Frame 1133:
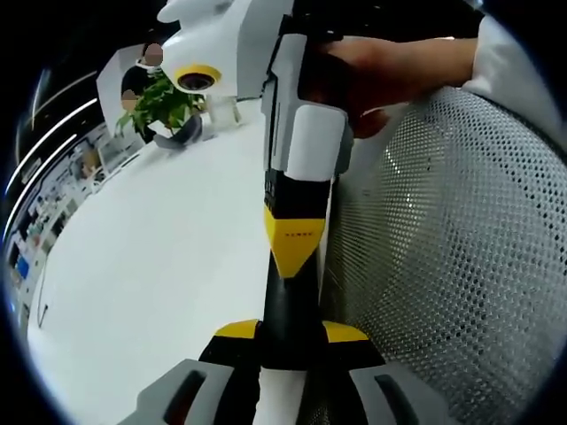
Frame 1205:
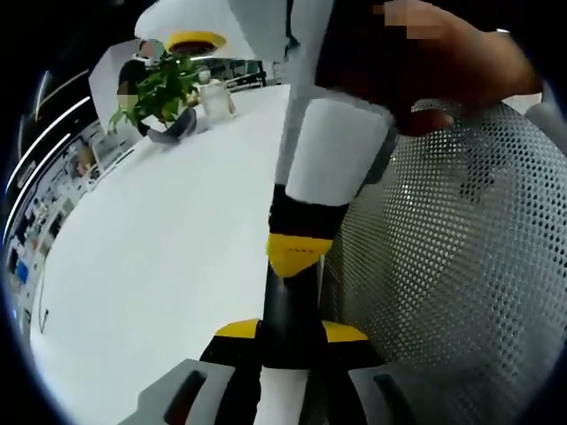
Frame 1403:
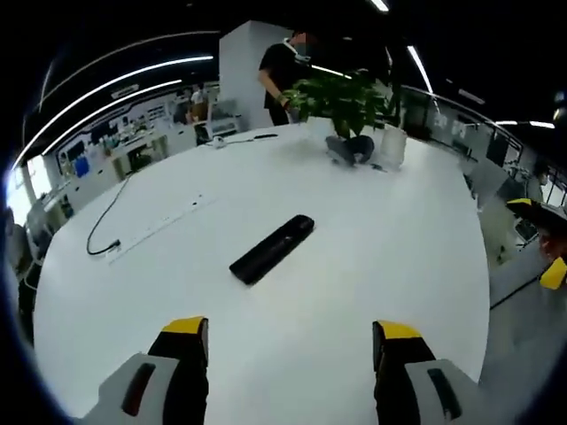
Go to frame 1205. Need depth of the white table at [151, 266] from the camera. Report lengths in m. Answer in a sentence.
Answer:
Looking through the camera, the white table at [151, 266] is about 0.171 metres away.
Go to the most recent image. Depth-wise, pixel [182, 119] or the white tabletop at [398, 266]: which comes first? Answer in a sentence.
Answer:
Between pixel [182, 119] and the white tabletop at [398, 266], the one closer to the camera is the white tabletop at [398, 266].
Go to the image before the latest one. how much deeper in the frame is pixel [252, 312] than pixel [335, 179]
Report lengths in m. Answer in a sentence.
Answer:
Depth-wise, pixel [252, 312] exceeds pixel [335, 179] by 0.083 metres.
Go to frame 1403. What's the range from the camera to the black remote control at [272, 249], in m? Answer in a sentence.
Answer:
Measured from the camera, the black remote control at [272, 249] is 0.258 metres away.
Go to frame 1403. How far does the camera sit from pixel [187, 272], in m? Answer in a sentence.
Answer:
Pixel [187, 272] appears at a camera distance of 0.235 metres.
